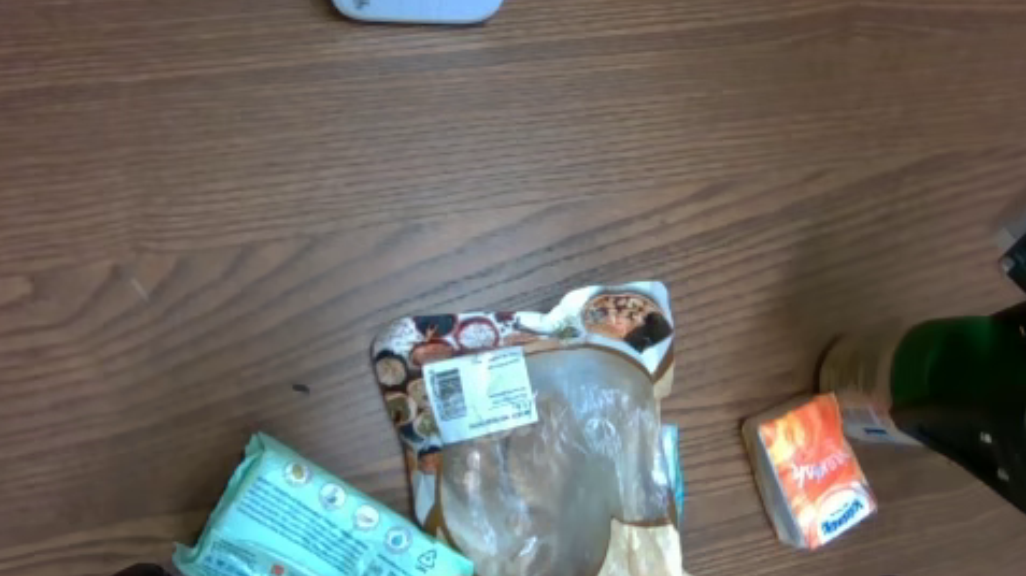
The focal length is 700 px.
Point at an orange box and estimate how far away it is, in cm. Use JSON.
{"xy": [809, 478], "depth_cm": 38.0}
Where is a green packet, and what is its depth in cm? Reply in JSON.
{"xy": [308, 551], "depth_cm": 32.2}
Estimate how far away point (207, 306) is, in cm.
34.2
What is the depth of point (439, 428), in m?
0.337
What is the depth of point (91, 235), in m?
0.333
